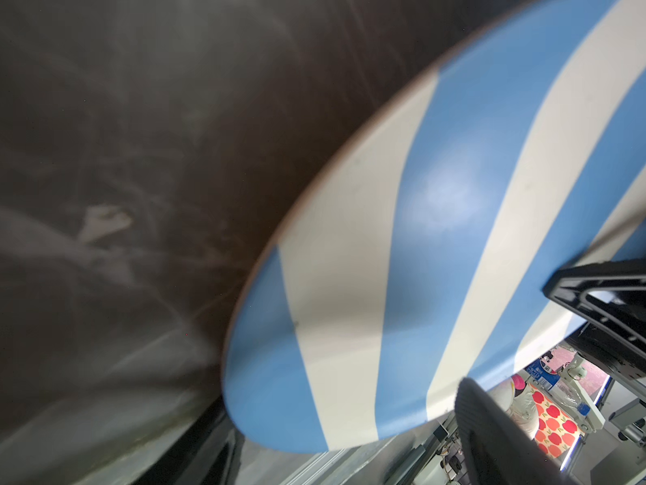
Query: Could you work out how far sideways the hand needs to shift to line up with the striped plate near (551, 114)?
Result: 4 centimetres to the right
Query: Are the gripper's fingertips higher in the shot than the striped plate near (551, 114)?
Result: no
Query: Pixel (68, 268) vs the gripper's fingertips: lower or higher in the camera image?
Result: higher
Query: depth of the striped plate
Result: 6 centimetres
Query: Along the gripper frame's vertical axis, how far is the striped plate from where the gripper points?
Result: 8 centimetres up
